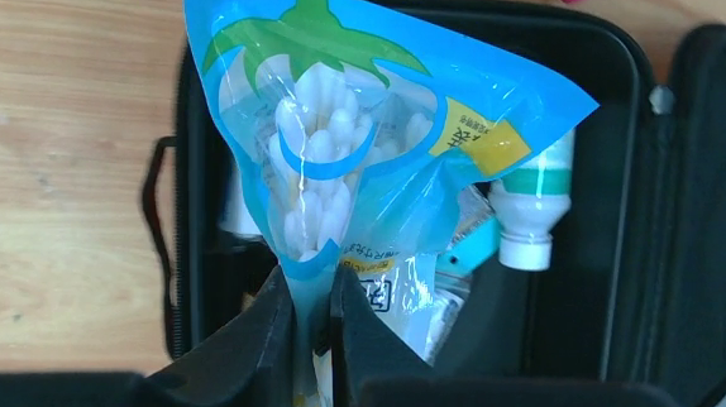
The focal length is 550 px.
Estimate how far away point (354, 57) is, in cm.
11.6
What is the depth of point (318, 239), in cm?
11.8
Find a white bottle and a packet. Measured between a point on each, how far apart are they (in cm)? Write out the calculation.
White bottle: pixel (531, 191), depth ≈ 30.2 cm
Packet: pixel (376, 113), depth ≈ 12.0 cm
Gap in the image plane ≈ 10.0 cm
Depth gap = 30.2 - 12.0 = 18.2 cm
Distance = √(gap in the image plane² + depth gap²) = √(10.0² + 18.2²) = 20.8 cm
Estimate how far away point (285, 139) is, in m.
0.12
